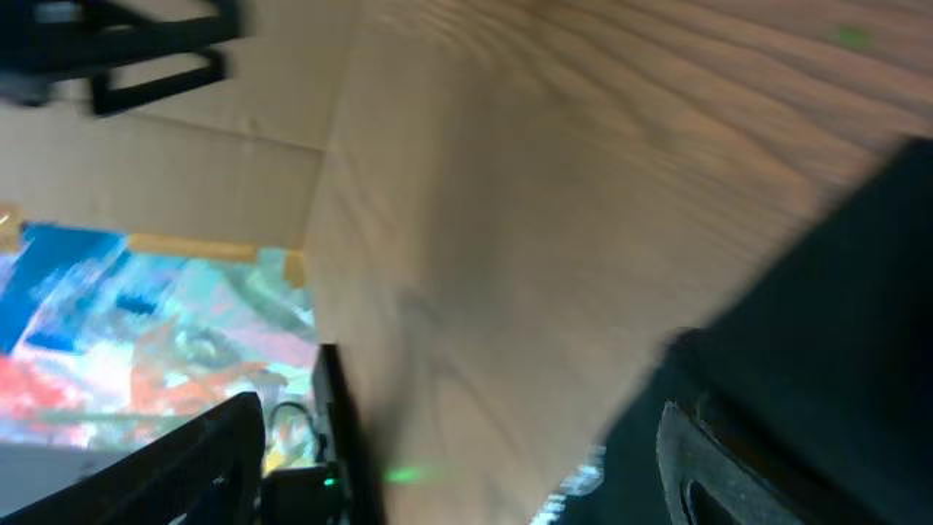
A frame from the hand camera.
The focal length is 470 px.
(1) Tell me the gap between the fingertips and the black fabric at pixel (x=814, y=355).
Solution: about 90 millimeters
